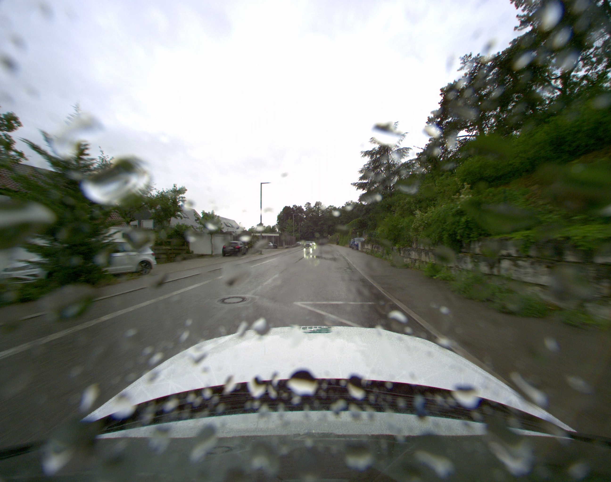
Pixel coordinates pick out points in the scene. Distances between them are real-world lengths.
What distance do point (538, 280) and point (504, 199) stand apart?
2.75m

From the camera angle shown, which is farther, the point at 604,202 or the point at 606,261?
the point at 604,202

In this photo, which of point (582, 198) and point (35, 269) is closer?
point (582, 198)

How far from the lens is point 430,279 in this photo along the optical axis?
27.0 feet

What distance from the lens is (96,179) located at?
7115mm

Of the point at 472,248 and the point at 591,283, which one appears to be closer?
the point at 591,283

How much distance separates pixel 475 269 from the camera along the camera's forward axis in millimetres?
6224

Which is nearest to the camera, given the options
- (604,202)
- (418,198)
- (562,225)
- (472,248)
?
(604,202)

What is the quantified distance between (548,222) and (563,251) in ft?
3.40

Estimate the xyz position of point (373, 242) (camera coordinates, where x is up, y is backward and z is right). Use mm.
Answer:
(-326, -24895, 6909)

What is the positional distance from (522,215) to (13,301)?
12.5m

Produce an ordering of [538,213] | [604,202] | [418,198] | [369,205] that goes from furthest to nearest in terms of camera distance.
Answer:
[369,205] → [418,198] → [538,213] → [604,202]

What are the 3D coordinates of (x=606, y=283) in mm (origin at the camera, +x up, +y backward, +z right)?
(-667, -3552, 4607)

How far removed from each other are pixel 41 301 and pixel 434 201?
2021cm

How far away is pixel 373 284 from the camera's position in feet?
25.6

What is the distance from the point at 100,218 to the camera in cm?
732

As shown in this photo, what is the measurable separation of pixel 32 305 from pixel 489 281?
11.3 m

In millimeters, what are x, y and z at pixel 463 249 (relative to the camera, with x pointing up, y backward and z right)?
(-326, -7419, 4992)

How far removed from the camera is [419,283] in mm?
7569

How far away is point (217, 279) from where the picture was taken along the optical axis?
9.34 meters

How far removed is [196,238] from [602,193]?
2595 cm

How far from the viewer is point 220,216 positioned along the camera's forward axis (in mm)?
23861

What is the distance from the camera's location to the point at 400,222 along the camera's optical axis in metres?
14.5
